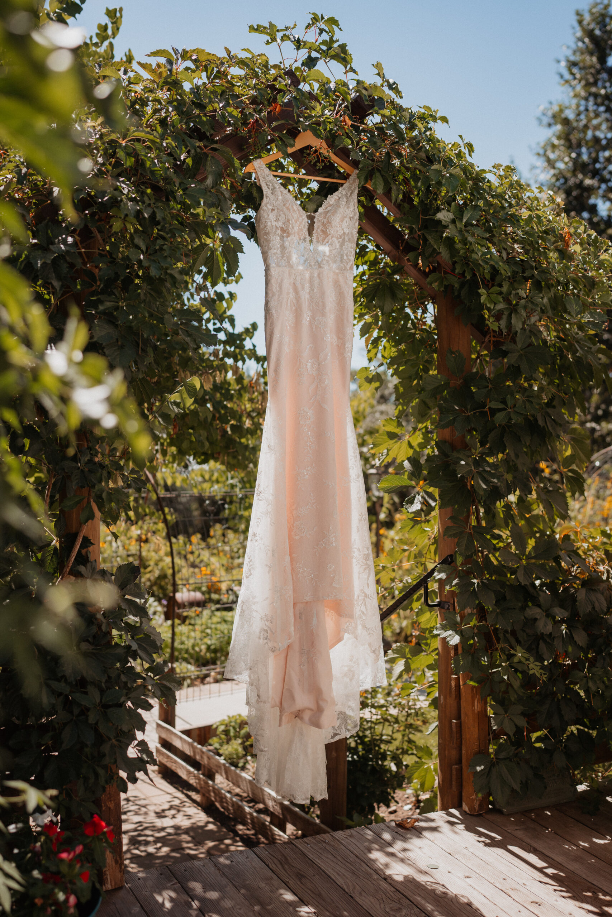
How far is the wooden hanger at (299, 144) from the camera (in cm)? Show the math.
Edge pixels: (244, 168), (356, 170)
Physical size ≈ 33.3 cm
Apparent size = √((356 - 244)² + (170 - 168)²) = 112 px
Focal length ≈ 660 px
Depth = focal length · physical size / apparent size = 660 · 33.3 / 112 = 196.2 cm
